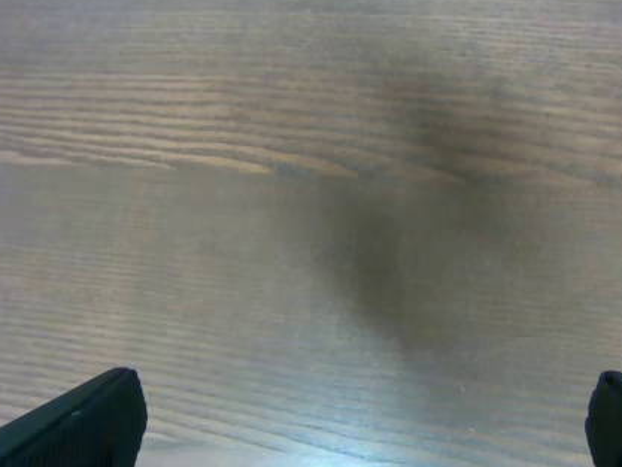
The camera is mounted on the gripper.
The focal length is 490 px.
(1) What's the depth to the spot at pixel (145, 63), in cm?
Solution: About 40.2 centimetres.
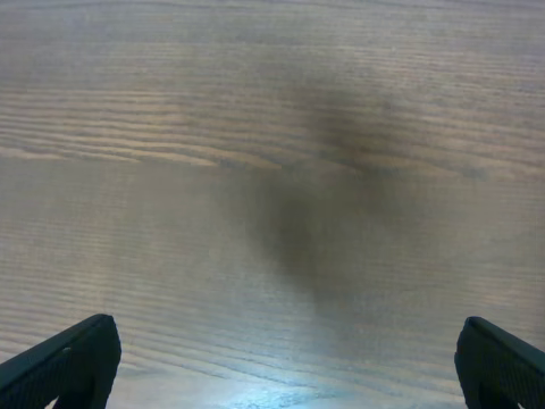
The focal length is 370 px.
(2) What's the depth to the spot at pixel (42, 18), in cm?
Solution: About 43.7 centimetres.
